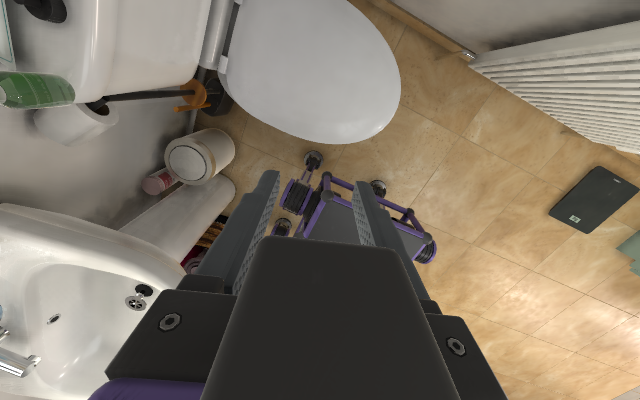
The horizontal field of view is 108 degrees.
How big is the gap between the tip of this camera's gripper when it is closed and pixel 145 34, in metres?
0.44

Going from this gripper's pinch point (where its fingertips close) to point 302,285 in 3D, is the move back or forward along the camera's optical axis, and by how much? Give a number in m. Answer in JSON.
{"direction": "back", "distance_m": 0.129}

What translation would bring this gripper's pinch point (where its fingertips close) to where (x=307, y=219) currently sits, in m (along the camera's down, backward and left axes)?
(0.066, -0.500, 0.033)

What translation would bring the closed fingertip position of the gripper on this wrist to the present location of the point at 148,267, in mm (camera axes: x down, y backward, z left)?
(133, -257, 310)

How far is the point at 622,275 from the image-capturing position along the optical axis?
142.4 cm

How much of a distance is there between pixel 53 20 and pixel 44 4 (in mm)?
15

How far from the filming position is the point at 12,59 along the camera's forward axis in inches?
11.38

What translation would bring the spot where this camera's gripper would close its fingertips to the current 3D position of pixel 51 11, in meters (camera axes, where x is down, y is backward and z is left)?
(-0.203, -0.096, 0.302)

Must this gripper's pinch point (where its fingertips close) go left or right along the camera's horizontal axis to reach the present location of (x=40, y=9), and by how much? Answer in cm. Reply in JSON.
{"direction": "left", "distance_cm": 31.3}

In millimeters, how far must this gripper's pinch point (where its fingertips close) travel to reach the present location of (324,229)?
468

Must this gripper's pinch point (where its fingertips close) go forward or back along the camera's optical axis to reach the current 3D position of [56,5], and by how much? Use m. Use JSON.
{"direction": "forward", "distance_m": 0.098}

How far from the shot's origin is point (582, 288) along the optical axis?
1.48 meters

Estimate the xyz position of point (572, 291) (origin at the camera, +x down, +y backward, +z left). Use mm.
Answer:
(583, -1489, -1608)

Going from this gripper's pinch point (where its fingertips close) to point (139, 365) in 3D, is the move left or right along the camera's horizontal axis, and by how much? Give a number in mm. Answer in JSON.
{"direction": "left", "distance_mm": 32}

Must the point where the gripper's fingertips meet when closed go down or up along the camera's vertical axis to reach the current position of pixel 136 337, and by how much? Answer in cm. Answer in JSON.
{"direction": "down", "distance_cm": 3.9}

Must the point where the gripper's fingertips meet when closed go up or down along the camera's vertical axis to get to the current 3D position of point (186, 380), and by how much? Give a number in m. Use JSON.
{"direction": "down", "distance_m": 0.044}

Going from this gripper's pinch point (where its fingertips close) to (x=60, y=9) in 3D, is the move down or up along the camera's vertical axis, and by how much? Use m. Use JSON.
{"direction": "up", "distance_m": 0.211}

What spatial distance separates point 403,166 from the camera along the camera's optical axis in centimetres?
114.4

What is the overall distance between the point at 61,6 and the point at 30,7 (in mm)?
28
